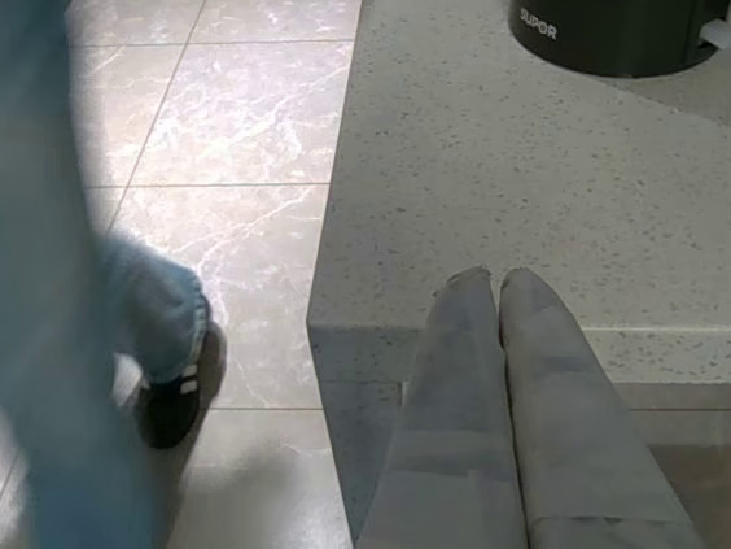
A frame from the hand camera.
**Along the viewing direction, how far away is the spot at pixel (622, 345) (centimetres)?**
roughly 37.1 centimetres

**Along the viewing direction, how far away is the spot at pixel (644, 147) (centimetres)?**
roughly 46.4 centimetres

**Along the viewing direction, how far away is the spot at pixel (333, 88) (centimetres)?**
roughly 221.8 centimetres

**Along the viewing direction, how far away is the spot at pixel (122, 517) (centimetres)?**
roughly 92.3 centimetres

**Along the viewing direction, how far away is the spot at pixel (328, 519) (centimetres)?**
roughly 127.9 centimetres

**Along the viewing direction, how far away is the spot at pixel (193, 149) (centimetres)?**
roughly 209.4 centimetres

